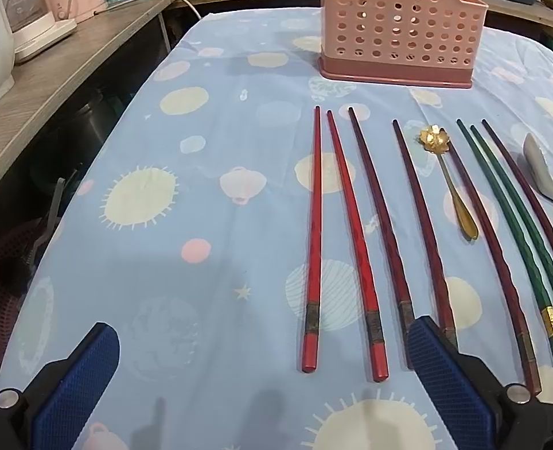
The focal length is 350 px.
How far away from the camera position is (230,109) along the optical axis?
0.330 m

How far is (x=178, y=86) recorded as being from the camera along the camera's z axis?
1.209 feet

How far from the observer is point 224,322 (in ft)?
0.638

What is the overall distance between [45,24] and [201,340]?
0.651 meters

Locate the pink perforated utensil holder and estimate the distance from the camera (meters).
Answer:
(397, 24), 0.302 meters

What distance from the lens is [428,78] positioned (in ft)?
1.132

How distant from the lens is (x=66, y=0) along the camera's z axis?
51.9 cm

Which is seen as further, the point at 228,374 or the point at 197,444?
the point at 228,374

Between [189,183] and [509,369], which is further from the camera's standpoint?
[189,183]

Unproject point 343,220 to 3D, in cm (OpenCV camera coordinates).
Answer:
(4.5, -0.3, 23.7)

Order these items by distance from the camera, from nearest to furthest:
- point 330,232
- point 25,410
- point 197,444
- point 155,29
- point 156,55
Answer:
point 25,410, point 197,444, point 330,232, point 155,29, point 156,55

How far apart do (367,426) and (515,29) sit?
96.9 centimetres

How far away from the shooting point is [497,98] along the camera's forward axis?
331mm

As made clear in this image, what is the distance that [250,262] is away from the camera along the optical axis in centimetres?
22.0

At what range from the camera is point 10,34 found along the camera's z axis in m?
0.335

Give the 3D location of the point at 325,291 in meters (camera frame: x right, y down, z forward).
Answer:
(0.029, 0.039, 0.204)

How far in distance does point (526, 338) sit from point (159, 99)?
15.55 inches

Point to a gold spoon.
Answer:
(452, 185)

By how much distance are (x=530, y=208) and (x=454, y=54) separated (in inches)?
7.74
